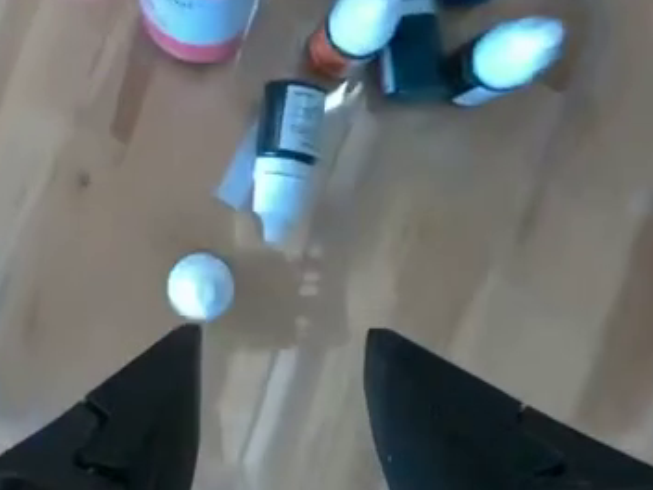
**Could you estimate how far the spot at (410,470) is from the camera? Round it.**
about 3 inches

**What distance is the spot at (600,45) from the camera at? Round it.**
about 9 inches

**Check whether the distance from the camera to the spot at (640,171) exceeds 18 inches.**
nope

**How far does the spot at (147,375) lie from the point of view of this shot? Round it.**
about 3 inches

**how far away is the spot at (577,73) from the camera in this shot
Round it.**
about 9 inches

**what is distance of the spot at (431,71) to the camera
Round it.**
about 8 inches

**Estimate depth: the spot at (477,296). Round it.**
about 9 inches

**Can you measure the spot at (577,73) to the spot at (147,375)? Round it.**
about 8 inches

